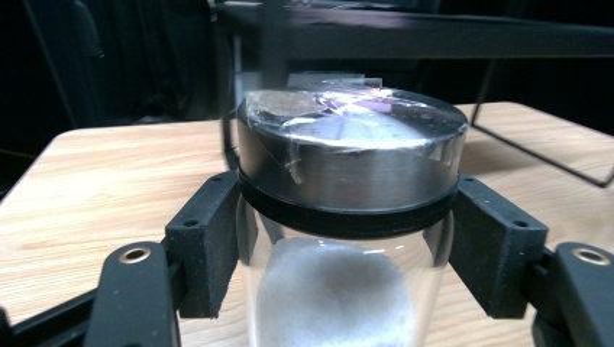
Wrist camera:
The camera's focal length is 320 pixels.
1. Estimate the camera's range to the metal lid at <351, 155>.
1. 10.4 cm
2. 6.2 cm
2. 6.2 cm
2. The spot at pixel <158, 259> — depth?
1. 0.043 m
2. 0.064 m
2. 0.064 m
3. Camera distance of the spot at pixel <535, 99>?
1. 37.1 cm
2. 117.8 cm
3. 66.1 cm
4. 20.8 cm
2. 117.8 cm
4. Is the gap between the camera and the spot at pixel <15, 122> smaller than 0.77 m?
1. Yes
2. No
2. No
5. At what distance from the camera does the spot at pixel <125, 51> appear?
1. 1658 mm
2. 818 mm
1. 1658 mm
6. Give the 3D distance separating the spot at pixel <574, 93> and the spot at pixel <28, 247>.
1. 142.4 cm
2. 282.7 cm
1. 142.4 cm
